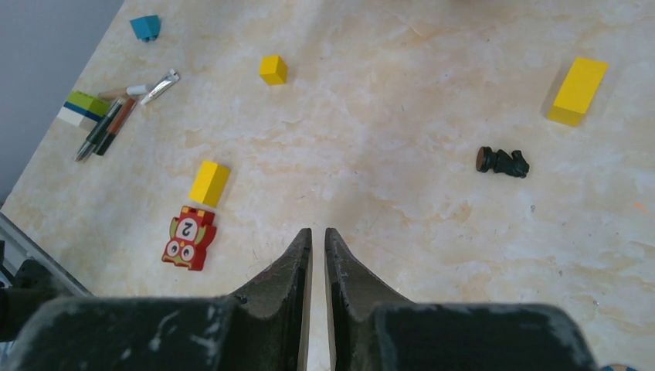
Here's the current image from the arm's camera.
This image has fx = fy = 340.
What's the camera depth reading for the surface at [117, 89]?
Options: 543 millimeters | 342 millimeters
543 millimeters
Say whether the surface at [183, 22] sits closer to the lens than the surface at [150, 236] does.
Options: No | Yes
No
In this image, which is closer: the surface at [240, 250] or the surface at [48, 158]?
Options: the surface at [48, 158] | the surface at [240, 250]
the surface at [240, 250]
